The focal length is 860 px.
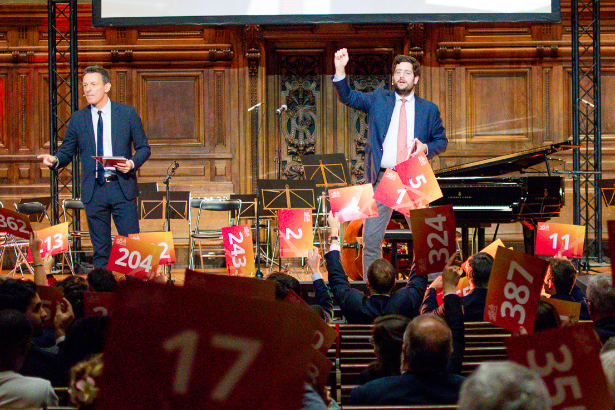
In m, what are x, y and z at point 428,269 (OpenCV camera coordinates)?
(0.56, 0.30, 3.97)

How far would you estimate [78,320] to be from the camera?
3164 mm

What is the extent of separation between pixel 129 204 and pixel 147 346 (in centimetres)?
512

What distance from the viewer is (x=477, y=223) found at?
21.8 ft

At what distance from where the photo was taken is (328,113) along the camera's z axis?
10.8m

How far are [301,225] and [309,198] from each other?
262 centimetres

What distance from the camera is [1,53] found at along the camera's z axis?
1079 centimetres

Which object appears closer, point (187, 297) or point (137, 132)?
point (187, 297)

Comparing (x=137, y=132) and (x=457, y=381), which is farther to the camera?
(x=137, y=132)

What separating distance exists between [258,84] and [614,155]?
443 centimetres

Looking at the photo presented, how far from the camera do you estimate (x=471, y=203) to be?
6.65m

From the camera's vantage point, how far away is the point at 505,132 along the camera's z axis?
10.3 m

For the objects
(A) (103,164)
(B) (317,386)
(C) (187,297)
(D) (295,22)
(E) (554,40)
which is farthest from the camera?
(E) (554,40)

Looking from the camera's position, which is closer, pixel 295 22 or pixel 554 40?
pixel 295 22

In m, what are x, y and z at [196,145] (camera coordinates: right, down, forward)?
(-1.34, -0.72, 10.57)

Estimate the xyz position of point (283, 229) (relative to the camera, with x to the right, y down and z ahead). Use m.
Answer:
(-0.14, 0.14, 4.91)

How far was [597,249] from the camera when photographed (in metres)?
7.93

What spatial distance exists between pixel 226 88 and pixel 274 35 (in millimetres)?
890

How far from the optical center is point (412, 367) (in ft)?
8.67

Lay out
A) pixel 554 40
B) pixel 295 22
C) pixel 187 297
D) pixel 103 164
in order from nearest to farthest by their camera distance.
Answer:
pixel 187 297 < pixel 103 164 < pixel 295 22 < pixel 554 40

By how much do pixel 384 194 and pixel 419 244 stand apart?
45.3 inches

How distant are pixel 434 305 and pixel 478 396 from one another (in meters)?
2.82

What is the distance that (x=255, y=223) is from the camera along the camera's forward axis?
30.1ft
